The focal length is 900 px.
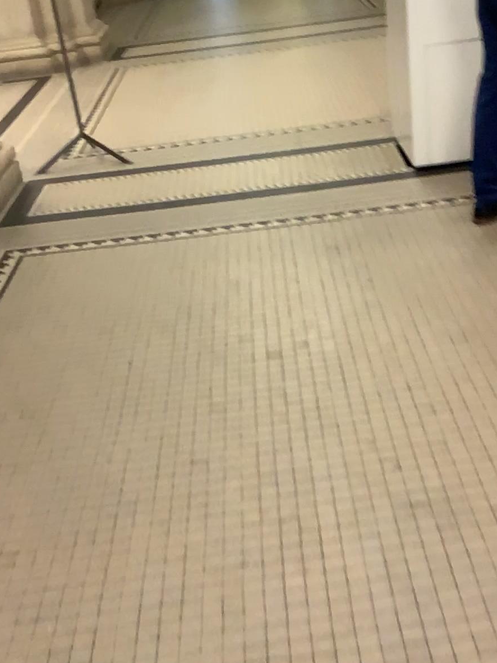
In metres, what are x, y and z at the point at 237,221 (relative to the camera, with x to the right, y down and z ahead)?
(-0.05, -0.48, 3.92)

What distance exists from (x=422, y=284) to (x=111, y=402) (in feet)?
3.84

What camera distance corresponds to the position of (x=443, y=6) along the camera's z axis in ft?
12.4

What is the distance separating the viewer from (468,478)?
218 centimetres

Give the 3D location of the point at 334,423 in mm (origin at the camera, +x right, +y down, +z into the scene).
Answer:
(233, 249, 2463)

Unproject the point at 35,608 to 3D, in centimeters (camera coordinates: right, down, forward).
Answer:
(-45, 59, 197)

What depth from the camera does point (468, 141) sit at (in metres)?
3.93

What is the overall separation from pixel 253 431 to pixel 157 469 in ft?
0.94

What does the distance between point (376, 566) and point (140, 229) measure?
233 cm

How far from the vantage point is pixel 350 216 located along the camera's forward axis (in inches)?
150

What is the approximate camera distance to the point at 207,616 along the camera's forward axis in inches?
74.4

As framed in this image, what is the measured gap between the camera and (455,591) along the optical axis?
187cm

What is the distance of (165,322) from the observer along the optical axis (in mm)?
3127

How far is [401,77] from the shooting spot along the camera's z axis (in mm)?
4086

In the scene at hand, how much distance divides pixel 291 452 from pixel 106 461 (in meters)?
0.49

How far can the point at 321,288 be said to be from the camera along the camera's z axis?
322 centimetres
